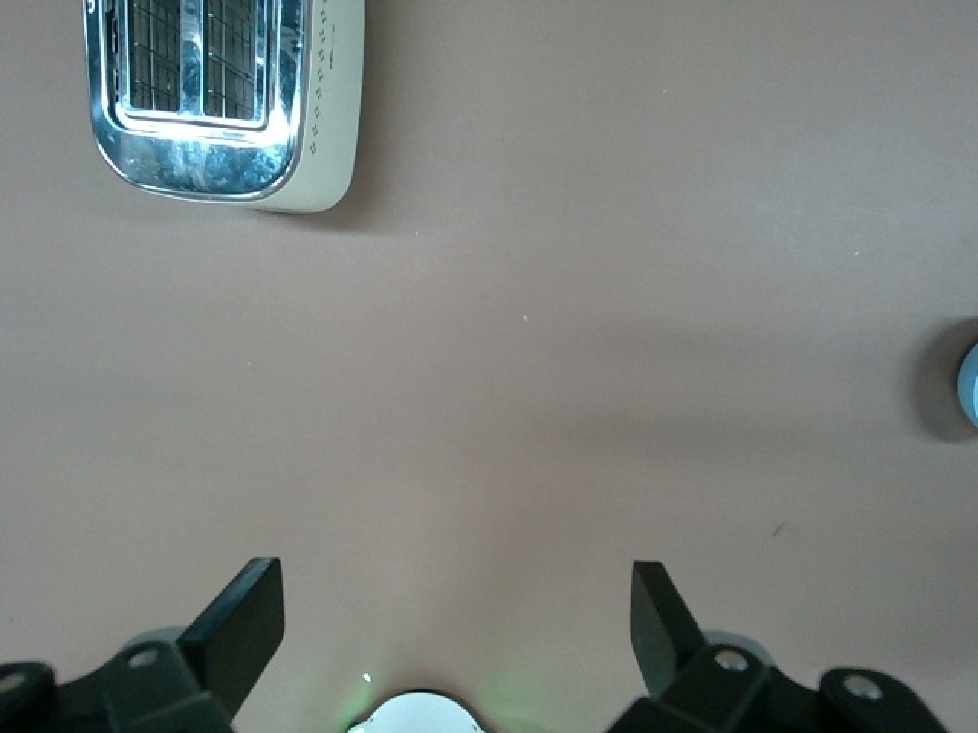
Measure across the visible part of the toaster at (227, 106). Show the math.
Actual size ~ 20.9 cm
Endpoints: (90, 106), (359, 106)
Size in pixels = 359 - 90 = 269 px
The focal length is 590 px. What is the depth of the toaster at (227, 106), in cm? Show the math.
Depth = focal length * actual size / size in pixels = 590 * 20.9 / 269 = 45.8 cm
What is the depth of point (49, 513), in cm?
67.5
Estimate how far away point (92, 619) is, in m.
0.703
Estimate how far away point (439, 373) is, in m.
0.631
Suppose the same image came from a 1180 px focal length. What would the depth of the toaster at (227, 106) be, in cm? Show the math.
Depth = focal length * actual size / size in pixels = 1180 * 20.9 / 269 = 91.7 cm
